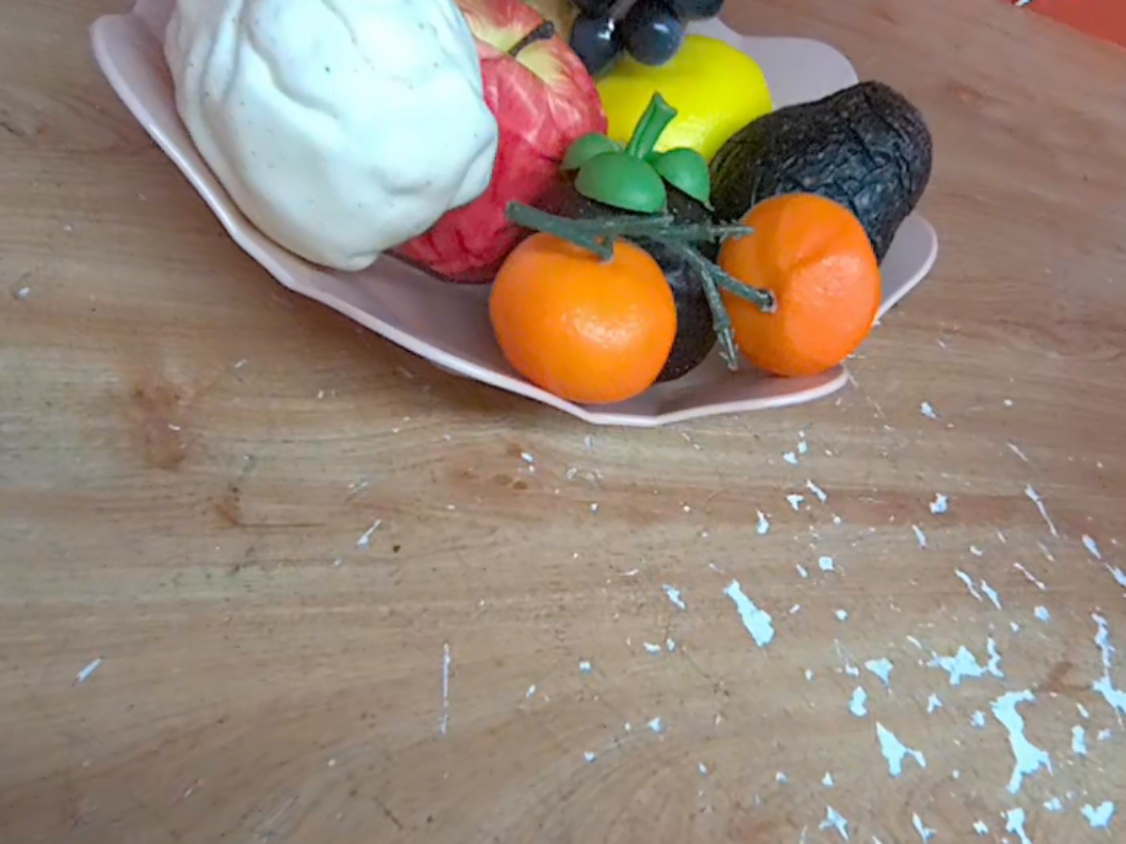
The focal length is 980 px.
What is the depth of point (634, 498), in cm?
29.4
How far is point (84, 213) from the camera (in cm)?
26.8
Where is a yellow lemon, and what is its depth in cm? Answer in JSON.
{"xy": [713, 80], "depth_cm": 31.4}
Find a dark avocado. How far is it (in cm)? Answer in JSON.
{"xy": [848, 147], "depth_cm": 27.8}
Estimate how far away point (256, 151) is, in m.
0.203
